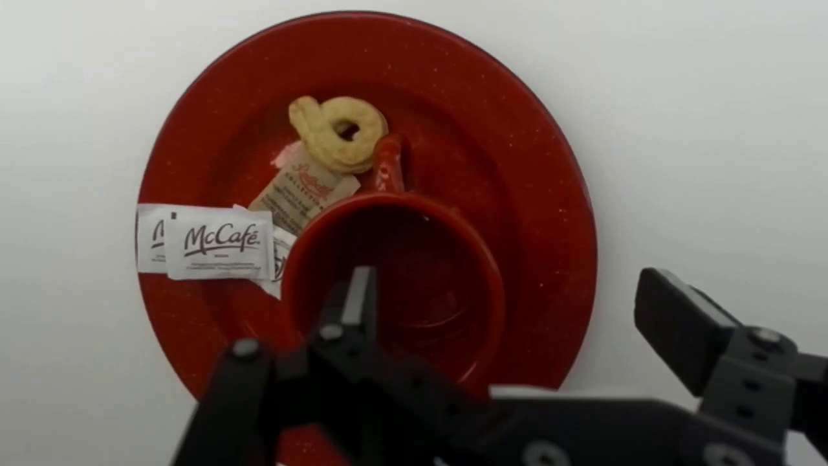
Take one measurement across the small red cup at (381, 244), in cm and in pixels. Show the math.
True size ≈ 8.2 cm
Endpoints: (312, 220), (502, 286)
Size in the image = √((502 - 312)² + (286 - 220)²) = 201 px
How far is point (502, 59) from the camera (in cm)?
25.1
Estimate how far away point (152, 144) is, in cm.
29.7
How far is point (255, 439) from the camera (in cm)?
8.2
